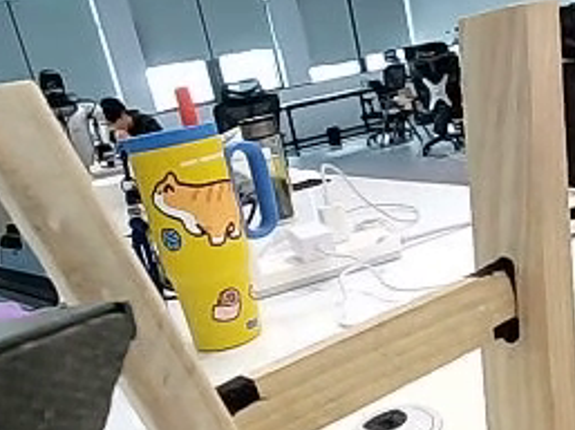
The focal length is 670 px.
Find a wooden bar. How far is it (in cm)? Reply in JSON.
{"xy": [10, 128], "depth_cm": 15.1}
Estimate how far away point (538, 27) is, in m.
0.226
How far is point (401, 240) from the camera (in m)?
0.877
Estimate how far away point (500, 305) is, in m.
0.241
